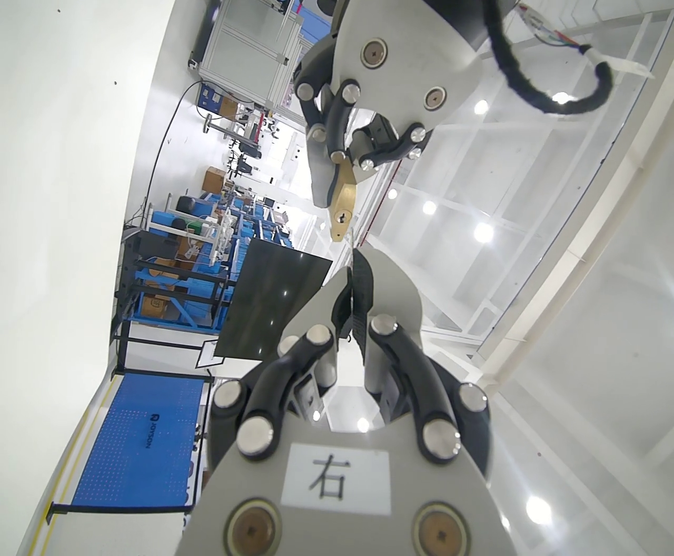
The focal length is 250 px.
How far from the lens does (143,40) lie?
0.894 ft

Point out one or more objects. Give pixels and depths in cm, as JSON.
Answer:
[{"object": "keyhole", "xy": [343, 217], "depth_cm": 15.3}]

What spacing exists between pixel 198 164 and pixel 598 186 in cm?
532.0

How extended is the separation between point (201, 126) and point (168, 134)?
1.263 meters

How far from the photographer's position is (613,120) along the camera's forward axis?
258.8cm

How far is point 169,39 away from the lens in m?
1.748

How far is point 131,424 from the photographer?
2.497 m

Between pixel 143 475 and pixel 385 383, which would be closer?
pixel 385 383

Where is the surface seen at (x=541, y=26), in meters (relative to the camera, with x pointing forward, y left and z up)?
(0.104, -0.088, 0.107)

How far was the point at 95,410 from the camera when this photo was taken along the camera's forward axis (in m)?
2.377

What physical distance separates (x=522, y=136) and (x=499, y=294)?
2.173 meters

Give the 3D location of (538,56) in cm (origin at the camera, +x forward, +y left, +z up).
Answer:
(338.0, -273.4, 296.4)

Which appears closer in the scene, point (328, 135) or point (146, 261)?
point (328, 135)

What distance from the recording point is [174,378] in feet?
10.353

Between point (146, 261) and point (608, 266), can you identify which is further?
point (608, 266)

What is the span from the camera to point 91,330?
0.392m

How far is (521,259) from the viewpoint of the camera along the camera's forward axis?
318.7 cm

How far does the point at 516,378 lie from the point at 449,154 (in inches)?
139.11
